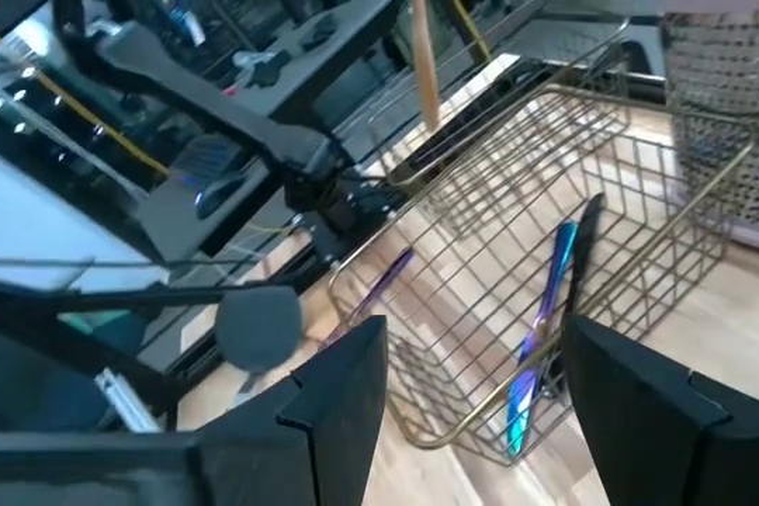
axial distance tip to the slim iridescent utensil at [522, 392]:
21.4 cm.
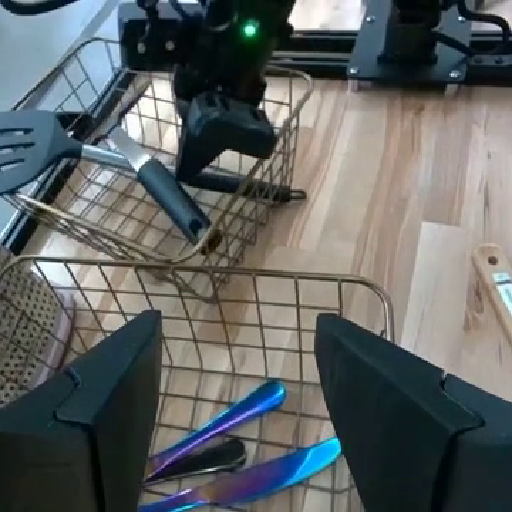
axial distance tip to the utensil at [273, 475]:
17.3 cm.
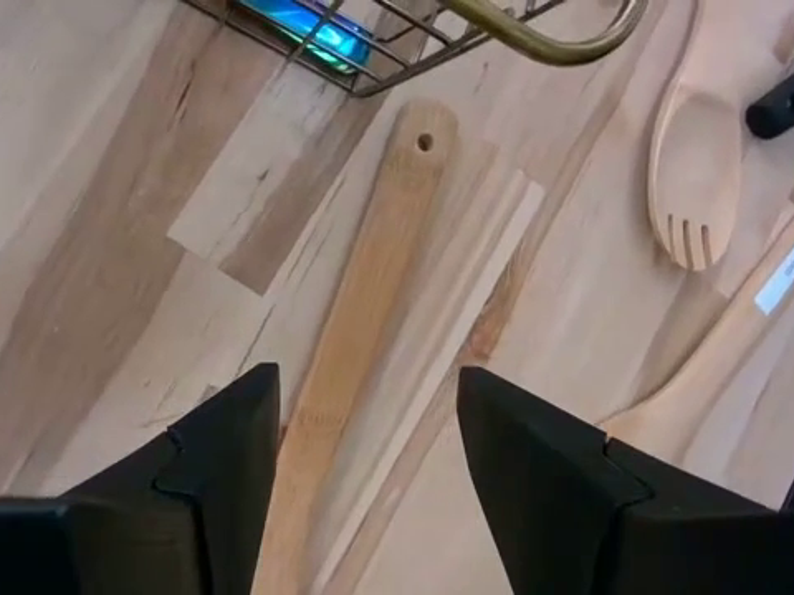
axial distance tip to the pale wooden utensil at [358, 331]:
10.9 cm.
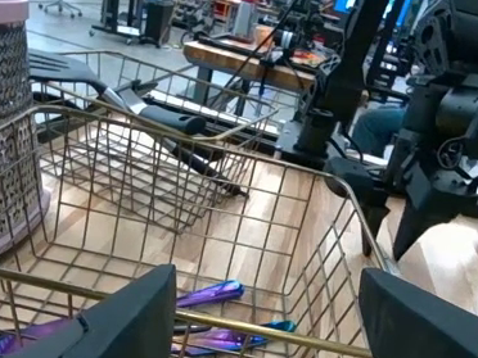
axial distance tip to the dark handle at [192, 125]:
29.6 cm.
